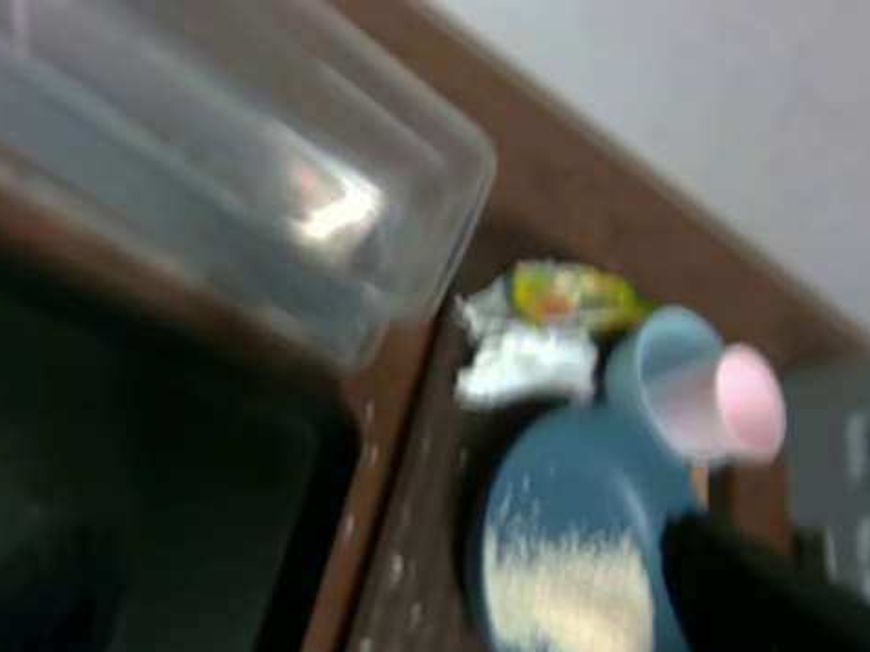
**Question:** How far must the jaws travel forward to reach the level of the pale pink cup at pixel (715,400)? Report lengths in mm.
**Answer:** Around 271 millimetres.

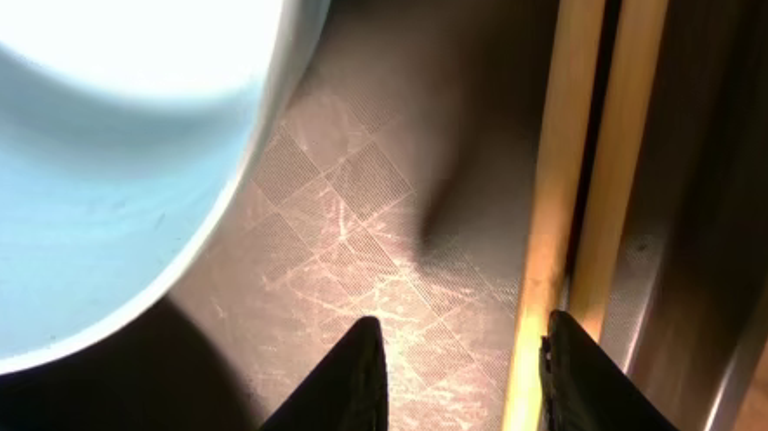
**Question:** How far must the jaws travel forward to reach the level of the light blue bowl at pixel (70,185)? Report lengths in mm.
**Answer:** Around 14 millimetres.

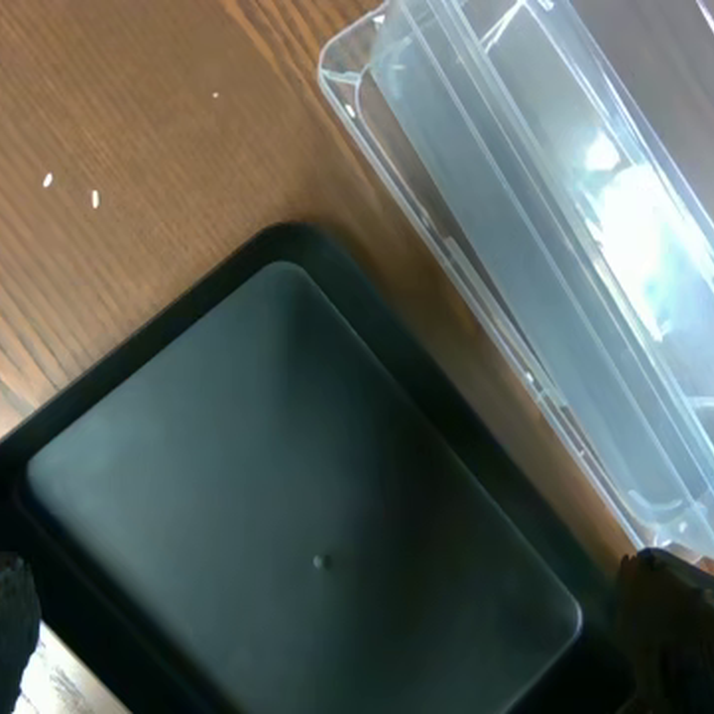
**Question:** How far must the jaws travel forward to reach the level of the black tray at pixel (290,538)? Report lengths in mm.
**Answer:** Around 163 millimetres.

